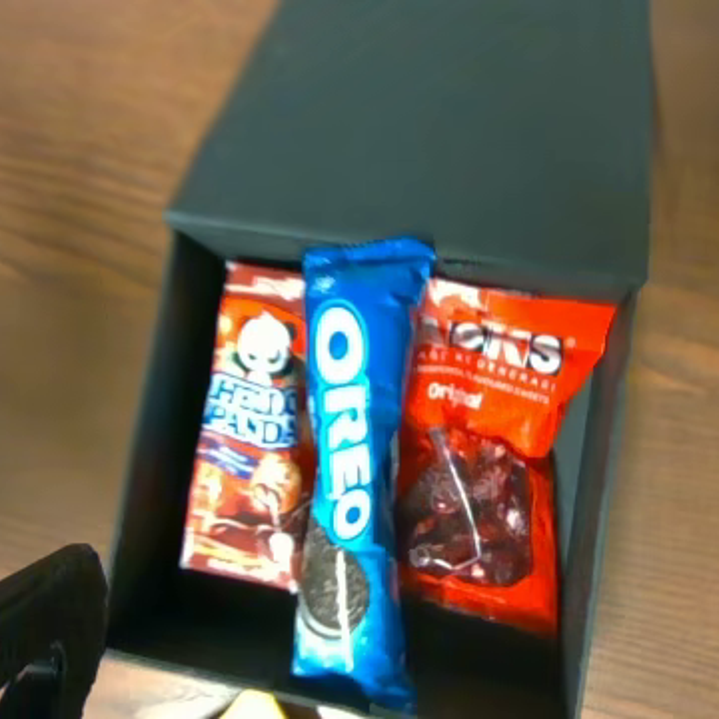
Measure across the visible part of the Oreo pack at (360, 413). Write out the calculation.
Real size ≈ 16.7 cm
Endpoints: (346, 677), (370, 244)
Size in pixels = √((370 - 346)² + (677 - 244)²) = 434 px
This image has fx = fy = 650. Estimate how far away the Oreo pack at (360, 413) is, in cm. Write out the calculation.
Distance from the camera = focal length · real size / size in pixels = 650 · 16.7 / 434 = 25.0 cm
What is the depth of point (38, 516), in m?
0.35
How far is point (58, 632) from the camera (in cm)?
8.6
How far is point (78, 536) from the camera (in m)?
0.35
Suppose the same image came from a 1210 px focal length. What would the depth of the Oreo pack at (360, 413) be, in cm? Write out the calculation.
Distance from the camera = focal length · real size / size in pixels = 1210 · 16.7 / 434 = 46.6 cm
